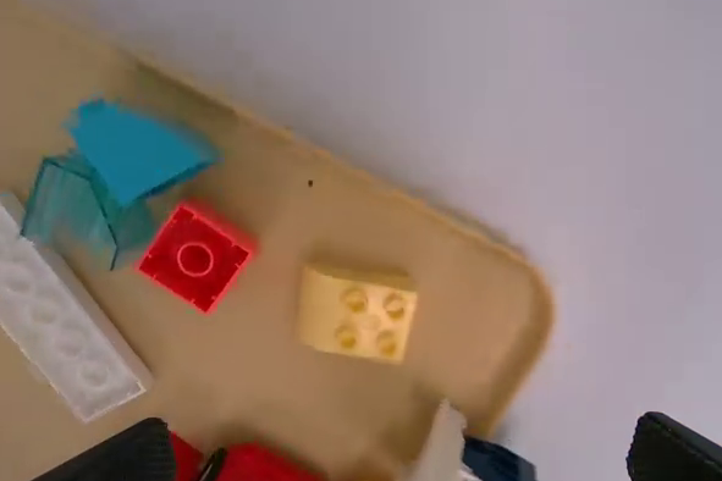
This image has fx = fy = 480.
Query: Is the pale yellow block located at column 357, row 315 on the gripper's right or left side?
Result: left
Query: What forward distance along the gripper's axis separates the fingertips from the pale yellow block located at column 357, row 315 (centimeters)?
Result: about 9.9 cm
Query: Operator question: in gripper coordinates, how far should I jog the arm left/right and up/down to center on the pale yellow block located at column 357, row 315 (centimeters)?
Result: left 1.9 cm and down 3.2 cm
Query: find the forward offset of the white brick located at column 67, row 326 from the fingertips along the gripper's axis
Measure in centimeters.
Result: about 9.6 cm
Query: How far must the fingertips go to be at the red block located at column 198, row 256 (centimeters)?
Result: about 12.6 cm
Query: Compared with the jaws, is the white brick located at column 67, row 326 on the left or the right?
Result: left
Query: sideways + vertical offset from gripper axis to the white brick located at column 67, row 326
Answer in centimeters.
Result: left 13.9 cm and down 3.5 cm
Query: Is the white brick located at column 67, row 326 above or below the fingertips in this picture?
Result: above
